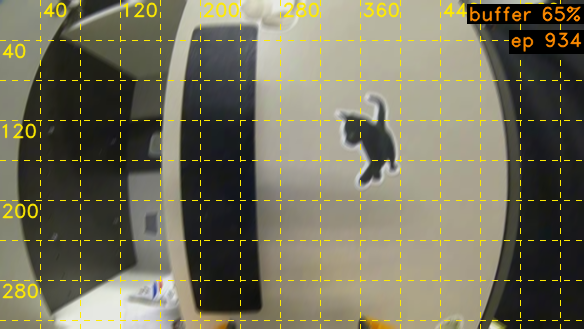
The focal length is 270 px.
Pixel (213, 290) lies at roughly 12 centimeters from the camera.
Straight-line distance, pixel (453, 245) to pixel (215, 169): 16 centimeters.
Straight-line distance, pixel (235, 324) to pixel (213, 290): 3 centimeters.
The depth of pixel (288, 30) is 14 centimeters.
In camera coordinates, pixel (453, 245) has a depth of 14 centimeters.
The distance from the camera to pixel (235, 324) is 12 centimeters.
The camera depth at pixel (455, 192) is 14 centimeters.
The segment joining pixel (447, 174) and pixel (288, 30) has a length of 14 centimeters.
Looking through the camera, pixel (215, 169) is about 13 centimeters away.
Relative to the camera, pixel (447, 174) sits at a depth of 14 centimeters.
